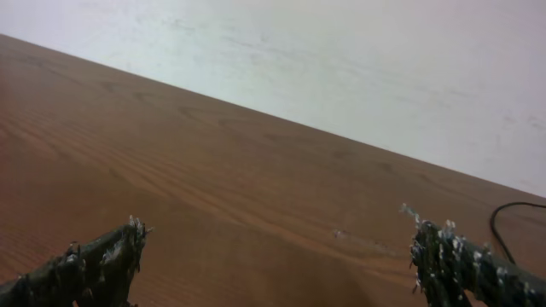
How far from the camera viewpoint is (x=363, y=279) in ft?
0.992

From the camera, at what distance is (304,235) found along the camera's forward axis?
342 mm

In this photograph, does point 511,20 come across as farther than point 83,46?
No

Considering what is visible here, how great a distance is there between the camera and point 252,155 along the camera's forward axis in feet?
1.574

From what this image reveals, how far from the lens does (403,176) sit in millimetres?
515

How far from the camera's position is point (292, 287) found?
278 millimetres

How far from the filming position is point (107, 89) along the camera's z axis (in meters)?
0.603

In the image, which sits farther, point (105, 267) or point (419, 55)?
point (419, 55)

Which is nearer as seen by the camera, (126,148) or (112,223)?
(112,223)

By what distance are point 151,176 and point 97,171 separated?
69 millimetres

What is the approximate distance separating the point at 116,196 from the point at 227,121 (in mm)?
282

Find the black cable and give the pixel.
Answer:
[493, 223]

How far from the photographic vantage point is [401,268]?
32.5 centimetres

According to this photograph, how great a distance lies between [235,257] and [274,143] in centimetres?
27.3

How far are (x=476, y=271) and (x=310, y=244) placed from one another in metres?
0.278

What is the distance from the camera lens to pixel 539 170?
536 millimetres

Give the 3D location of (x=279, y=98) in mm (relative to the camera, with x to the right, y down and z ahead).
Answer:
(20, -121, 623)

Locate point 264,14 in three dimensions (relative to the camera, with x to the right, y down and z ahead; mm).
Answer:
(-13, -278, 555)
